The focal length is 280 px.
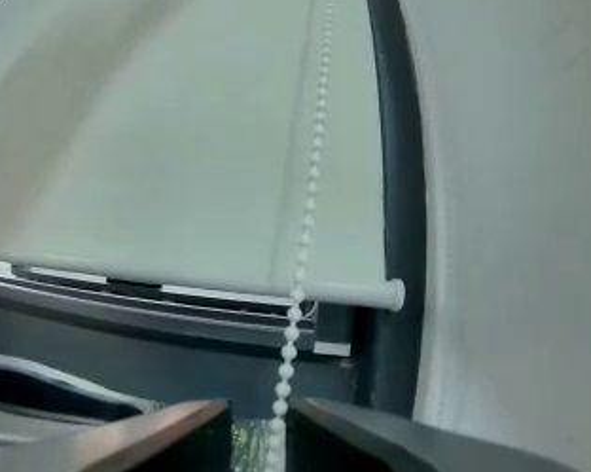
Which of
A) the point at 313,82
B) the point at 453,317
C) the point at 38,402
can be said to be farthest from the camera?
the point at 313,82

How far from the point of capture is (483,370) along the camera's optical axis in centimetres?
13.8

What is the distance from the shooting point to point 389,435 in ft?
0.225

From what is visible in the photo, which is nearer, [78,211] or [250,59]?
[78,211]

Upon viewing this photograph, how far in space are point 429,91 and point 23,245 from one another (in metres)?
0.409

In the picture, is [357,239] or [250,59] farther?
[250,59]

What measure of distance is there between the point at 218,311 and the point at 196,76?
0.233m

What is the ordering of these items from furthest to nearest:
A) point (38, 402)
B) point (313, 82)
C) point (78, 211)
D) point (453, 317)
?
point (313, 82) → point (78, 211) → point (453, 317) → point (38, 402)

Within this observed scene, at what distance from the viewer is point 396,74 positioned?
26.1 cm

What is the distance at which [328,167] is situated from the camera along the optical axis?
235mm

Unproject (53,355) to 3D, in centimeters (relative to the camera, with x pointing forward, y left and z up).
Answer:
(23.6, 26.9, -13.2)

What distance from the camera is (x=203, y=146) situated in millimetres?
235

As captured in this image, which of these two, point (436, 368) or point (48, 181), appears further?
point (48, 181)

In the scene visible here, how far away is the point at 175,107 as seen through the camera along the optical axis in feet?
0.806

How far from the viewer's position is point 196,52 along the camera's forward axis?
0.266 meters

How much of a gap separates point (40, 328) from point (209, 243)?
246 millimetres

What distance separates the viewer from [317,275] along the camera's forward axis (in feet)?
0.687

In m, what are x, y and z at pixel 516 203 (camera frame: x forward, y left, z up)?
(0.132, -0.114, 0.018)

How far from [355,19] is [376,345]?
33.2 centimetres

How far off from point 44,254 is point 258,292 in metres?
0.205

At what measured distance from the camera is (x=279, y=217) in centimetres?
22.1

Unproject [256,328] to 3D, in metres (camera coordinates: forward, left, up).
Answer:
(0.245, 0.034, -0.083)

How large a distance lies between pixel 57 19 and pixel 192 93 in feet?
1.056
